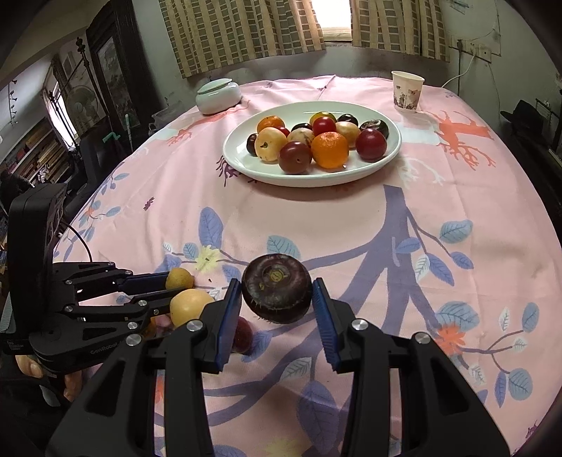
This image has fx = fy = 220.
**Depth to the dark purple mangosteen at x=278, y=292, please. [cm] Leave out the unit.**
11.3

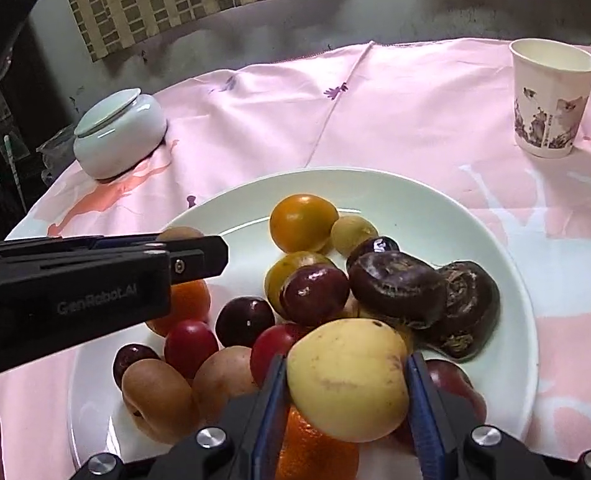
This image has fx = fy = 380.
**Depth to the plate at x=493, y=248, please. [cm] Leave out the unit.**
17.3

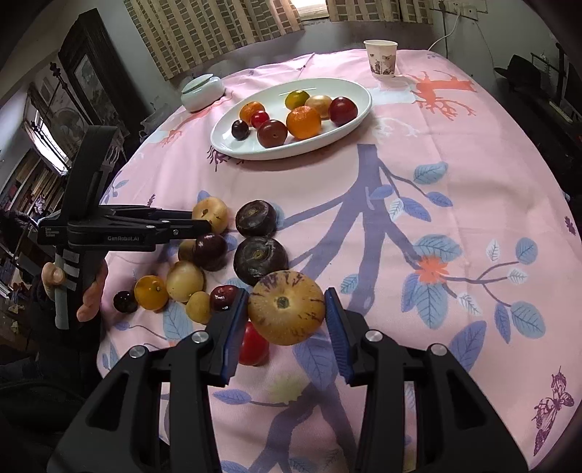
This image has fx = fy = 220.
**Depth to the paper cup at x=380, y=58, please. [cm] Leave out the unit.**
31.5

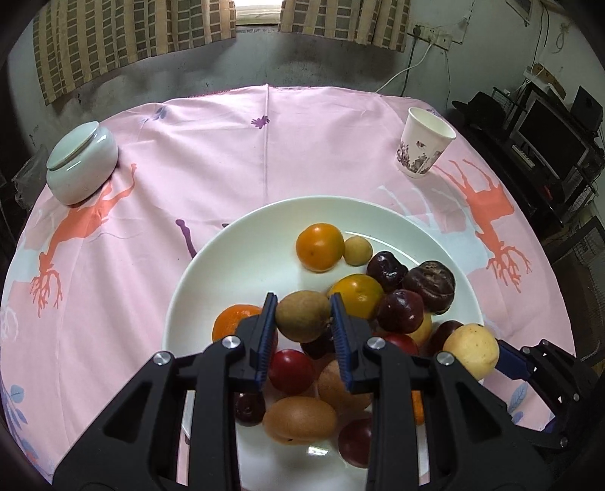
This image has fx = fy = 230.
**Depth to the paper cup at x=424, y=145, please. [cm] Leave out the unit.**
24.6

